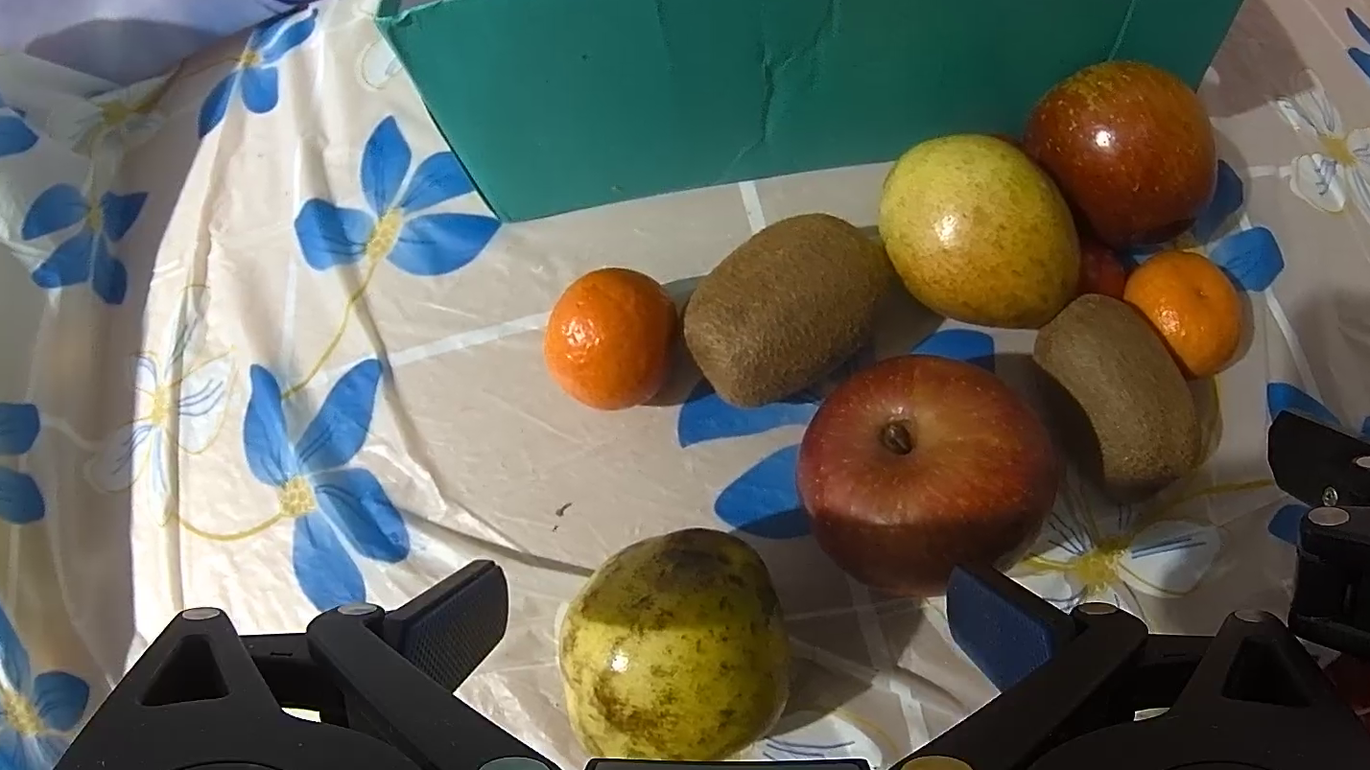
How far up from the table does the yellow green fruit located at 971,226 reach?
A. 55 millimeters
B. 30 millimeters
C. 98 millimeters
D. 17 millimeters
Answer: A
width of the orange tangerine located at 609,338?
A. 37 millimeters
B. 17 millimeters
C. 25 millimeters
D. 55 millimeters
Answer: A
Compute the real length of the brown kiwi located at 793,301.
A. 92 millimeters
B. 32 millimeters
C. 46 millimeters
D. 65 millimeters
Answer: D
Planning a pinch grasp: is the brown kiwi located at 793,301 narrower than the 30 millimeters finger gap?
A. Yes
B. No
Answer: B
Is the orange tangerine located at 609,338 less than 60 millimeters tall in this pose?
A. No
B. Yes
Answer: B
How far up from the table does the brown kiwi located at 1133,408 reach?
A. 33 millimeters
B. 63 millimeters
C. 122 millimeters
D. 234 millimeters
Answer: A
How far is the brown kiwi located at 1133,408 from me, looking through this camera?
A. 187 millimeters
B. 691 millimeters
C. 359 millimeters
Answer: A
